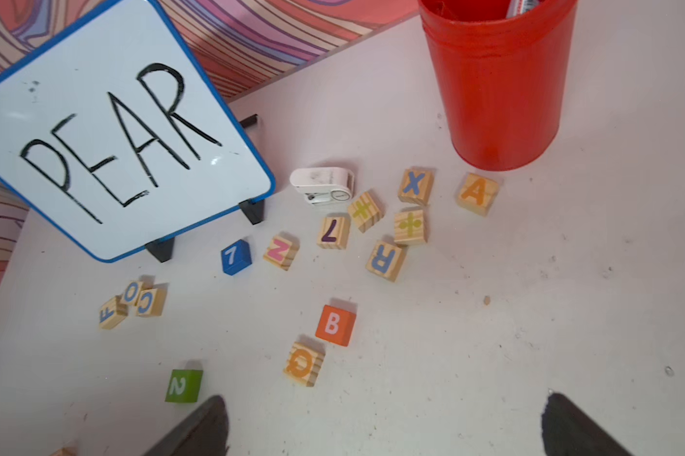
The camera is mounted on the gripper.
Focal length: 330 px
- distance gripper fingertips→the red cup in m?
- 0.214 m
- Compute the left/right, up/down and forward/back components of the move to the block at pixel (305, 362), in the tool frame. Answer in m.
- 0.081 m left, 0.158 m down, 0.161 m forward
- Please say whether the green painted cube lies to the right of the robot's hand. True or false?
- False
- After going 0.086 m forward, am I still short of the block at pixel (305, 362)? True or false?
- True
